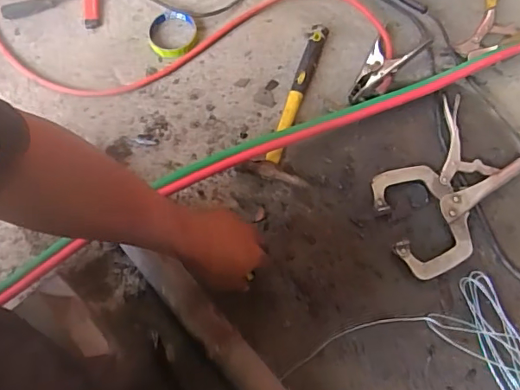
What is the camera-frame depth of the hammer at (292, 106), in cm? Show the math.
Edge pixels: (318, 25), (291, 184)
Real size across the view ≈ 25.5 cm
Apparent size = sqrt((318 - 291)^2 + (184 - 25)^2) = 161 px
Focal length ≈ 480 px
Distance from the camera = focal length * real size / apparent size = 480 * 25.5 / 161 = 76.0 cm
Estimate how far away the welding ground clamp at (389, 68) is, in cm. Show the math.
Edge pixels: (353, 104), (427, 40)
Real size across the view ≈ 15.9 cm
Apparent size = sqrt((427 - 353)^2 + (104 - 40)^2) = 98 px
Distance from the camera = focal length * real size / apparent size = 480 * 15.9 / 98 = 77.9 cm
